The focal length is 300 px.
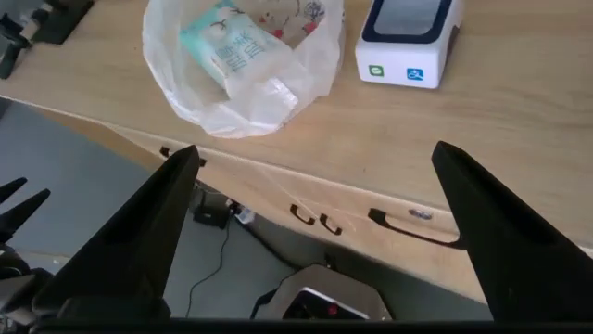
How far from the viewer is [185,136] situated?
0.500 metres

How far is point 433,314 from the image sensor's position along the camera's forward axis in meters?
1.047

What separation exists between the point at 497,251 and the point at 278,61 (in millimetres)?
372

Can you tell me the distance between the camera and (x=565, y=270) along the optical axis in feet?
0.224

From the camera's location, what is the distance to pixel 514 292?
77mm

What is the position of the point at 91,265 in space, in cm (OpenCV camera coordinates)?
(-4.7, 2.3, 6.9)

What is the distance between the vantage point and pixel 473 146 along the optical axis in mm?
329

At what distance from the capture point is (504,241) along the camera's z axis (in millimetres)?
81

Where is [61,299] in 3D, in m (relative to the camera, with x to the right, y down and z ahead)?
(-0.048, 0.028, 0.062)

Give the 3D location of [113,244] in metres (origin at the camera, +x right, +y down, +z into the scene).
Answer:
(-0.045, 0.020, 0.074)

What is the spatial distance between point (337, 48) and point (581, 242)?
0.307 m

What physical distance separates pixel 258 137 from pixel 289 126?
0.050 meters

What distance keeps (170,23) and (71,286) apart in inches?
20.41

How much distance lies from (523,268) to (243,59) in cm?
39.1

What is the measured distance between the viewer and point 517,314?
7.7 centimetres

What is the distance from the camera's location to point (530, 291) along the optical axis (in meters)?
0.072

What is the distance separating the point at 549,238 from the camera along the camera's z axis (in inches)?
3.03
